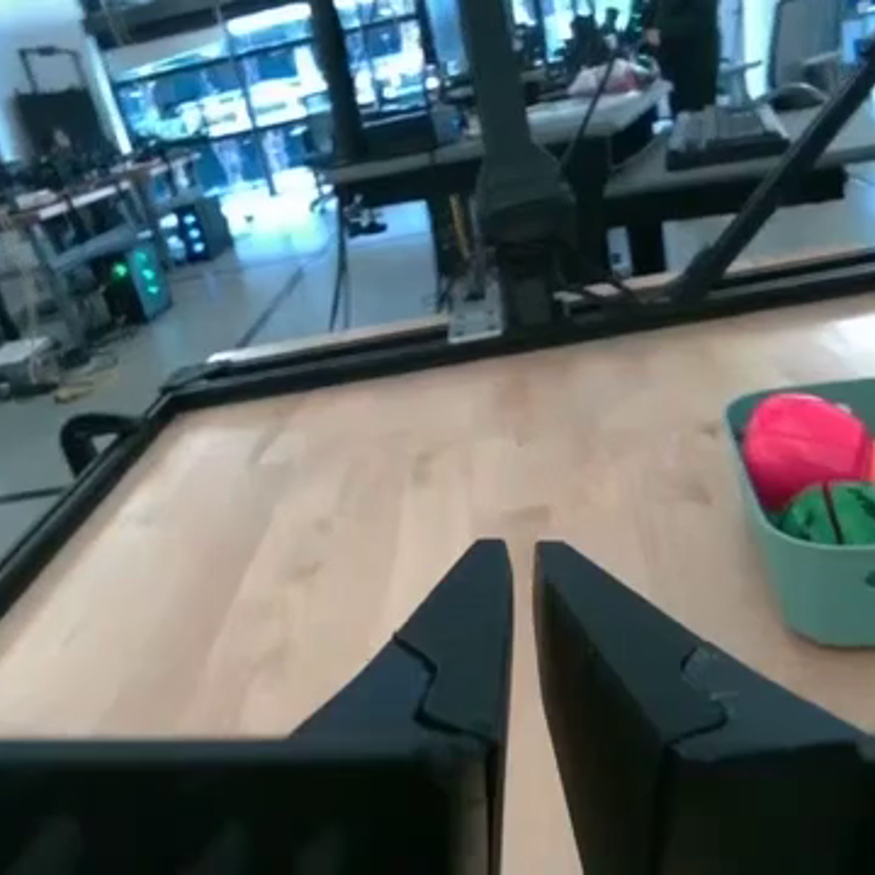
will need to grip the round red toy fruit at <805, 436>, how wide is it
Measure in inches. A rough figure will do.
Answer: Roughly 2 inches
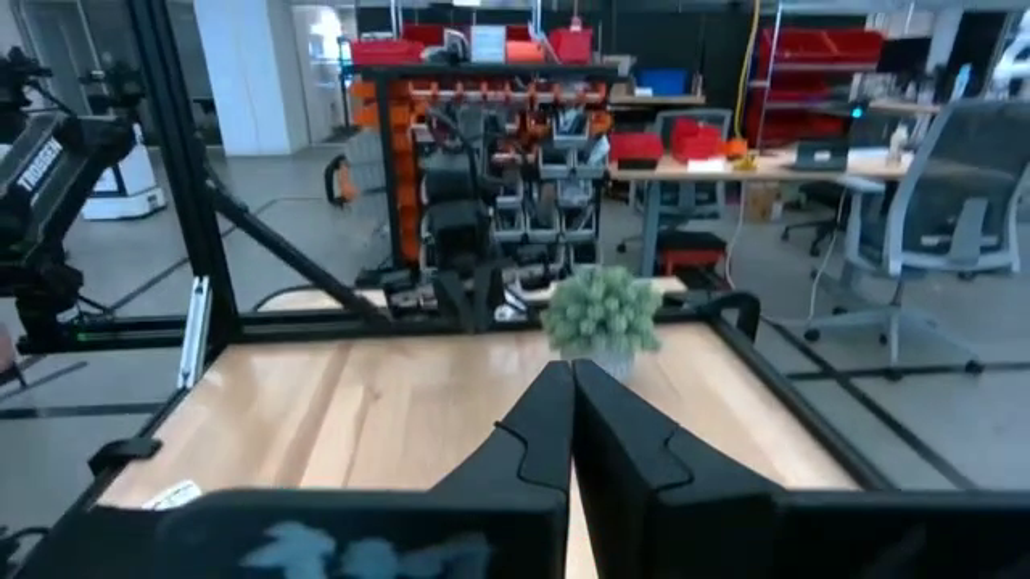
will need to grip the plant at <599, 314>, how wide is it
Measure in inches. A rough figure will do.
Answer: Roughly 5 inches
